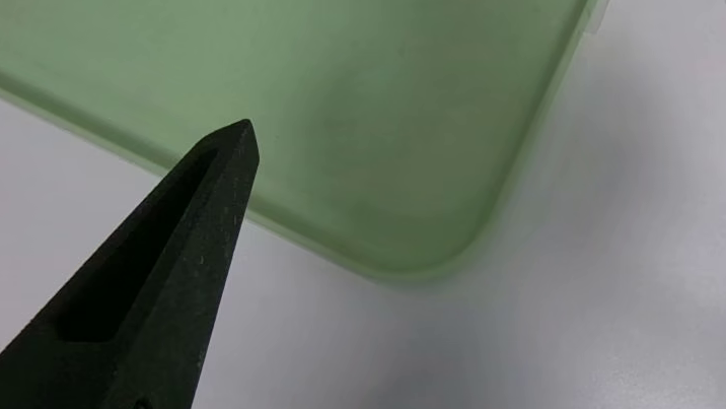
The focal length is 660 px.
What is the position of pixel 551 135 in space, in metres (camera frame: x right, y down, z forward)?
(0.066, -0.024, 0.225)

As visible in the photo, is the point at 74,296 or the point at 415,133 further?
the point at 415,133

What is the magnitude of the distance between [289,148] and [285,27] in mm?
46

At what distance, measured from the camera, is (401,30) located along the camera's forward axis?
23.9cm

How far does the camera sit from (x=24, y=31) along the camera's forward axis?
27.4 cm

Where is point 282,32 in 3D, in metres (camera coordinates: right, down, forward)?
(-0.029, -0.064, 0.249)

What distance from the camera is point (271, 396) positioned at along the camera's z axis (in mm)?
240

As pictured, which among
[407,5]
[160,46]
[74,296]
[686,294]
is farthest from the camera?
[160,46]

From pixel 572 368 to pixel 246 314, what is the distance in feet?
0.379

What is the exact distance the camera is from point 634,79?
0.219m

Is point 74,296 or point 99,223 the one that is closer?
point 74,296

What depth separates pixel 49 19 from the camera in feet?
0.893

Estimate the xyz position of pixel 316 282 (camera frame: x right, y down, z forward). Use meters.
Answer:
(-0.015, 0.027, 0.240)

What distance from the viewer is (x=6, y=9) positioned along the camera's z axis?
277 mm

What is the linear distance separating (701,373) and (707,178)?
65 mm

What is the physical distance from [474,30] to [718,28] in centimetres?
8.6

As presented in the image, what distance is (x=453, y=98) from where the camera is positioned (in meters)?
0.233

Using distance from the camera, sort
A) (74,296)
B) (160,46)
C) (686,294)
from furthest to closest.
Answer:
(160,46), (686,294), (74,296)

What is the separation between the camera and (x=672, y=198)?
213mm

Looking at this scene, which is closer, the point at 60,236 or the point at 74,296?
the point at 74,296

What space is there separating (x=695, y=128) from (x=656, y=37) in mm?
35

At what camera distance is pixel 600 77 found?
222 millimetres
